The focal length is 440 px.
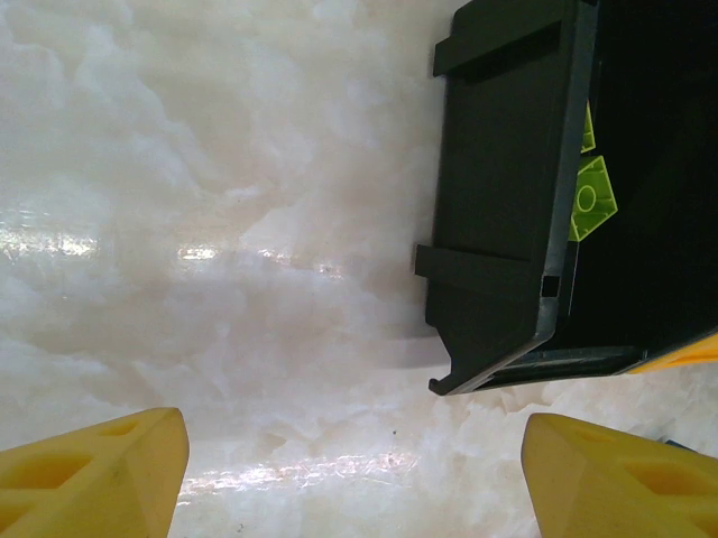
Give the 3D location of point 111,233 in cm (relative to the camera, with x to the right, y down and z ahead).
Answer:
(-8.7, -1.4, 15.8)

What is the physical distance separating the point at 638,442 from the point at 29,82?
19.2cm

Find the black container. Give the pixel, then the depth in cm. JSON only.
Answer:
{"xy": [505, 191], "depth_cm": 16.3}

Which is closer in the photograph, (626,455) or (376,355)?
(626,455)

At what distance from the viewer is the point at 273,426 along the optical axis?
0.634 feet

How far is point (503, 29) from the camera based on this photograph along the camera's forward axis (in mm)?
157

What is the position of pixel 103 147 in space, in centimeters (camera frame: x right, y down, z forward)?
(-8.7, -4.4, 15.3)

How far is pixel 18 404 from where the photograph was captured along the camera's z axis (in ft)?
0.502

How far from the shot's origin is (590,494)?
69 millimetres

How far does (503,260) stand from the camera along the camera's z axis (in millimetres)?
153

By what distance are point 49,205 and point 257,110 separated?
8.1cm

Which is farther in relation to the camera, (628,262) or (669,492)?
(628,262)

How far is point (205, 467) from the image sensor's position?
0.183 m

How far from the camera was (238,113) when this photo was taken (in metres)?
0.170

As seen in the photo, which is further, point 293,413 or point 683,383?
point 683,383

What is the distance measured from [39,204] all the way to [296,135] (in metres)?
0.095

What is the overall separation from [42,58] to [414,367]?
0.633 ft

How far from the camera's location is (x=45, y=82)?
14.4cm
